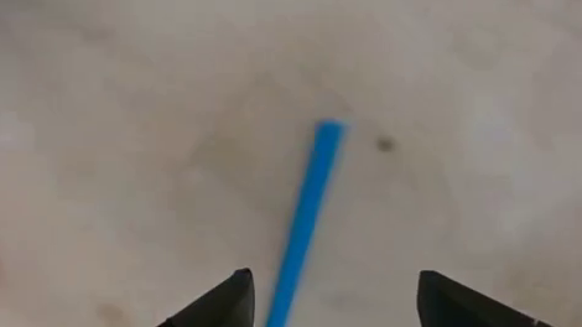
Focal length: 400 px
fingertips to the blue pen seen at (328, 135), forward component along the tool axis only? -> 4.1 cm.
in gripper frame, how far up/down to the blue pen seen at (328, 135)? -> Up: 3.4 cm.
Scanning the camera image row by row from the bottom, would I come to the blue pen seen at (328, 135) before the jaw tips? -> Nope.
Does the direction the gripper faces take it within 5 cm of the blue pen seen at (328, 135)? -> Yep.
